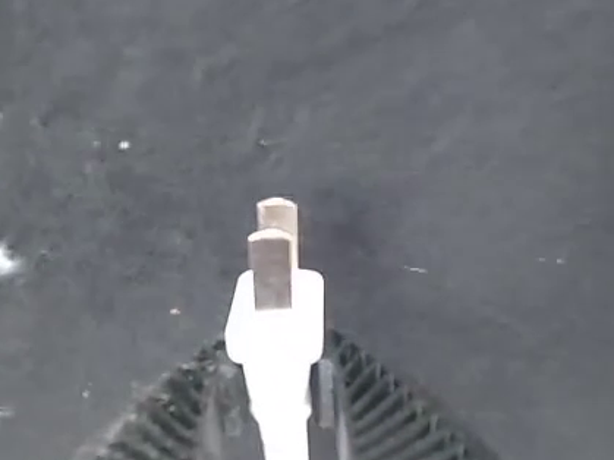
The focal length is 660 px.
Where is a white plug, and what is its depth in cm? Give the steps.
Pixel: (273, 334)
Edges: (227, 347), (323, 347)
Size in the image = 323 - 227 = 96 px
True size ≈ 1.6 cm
Distance = focal length × true size / size in the image = 660 × 1.6 / 96 = 11.0 cm
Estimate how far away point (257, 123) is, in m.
0.12
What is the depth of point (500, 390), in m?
0.14
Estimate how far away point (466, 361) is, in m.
0.14
